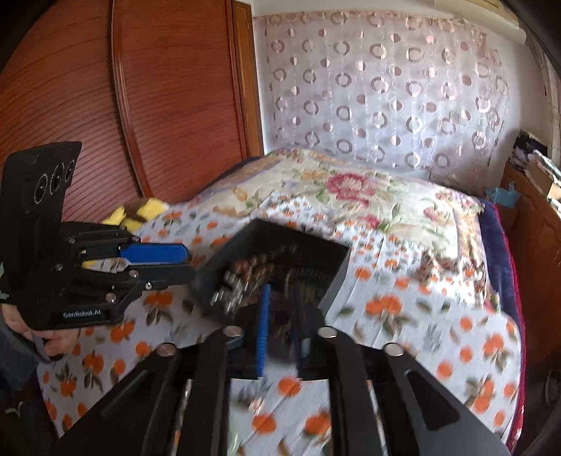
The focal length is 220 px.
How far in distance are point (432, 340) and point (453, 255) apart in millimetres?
629

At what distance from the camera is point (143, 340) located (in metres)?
0.199

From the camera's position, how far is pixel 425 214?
793 mm

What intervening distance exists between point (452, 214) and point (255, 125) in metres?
1.996

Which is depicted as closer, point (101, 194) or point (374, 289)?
point (374, 289)

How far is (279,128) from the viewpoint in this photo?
6.851 feet

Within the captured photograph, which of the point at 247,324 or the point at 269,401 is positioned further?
the point at 269,401

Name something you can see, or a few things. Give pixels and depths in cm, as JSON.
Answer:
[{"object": "beads", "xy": [252, 267], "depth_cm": 25.4}, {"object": "box", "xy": [210, 268], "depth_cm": 22.6}, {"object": "wooden wardrobe", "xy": [140, 105], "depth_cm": 63.1}]

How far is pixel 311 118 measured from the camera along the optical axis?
186.1 cm

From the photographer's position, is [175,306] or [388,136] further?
[388,136]

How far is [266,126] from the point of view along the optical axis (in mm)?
2141

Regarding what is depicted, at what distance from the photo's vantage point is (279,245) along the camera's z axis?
0.890ft

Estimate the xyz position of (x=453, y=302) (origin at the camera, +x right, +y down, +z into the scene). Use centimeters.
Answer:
(22.0, 8.3, 19.7)

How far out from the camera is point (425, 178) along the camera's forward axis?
1605 mm

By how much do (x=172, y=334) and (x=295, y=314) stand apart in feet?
0.632

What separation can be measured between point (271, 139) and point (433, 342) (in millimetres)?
2379

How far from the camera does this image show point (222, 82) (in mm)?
950

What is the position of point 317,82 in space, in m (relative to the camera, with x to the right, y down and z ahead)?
(0.348, -1.411, 1.592)
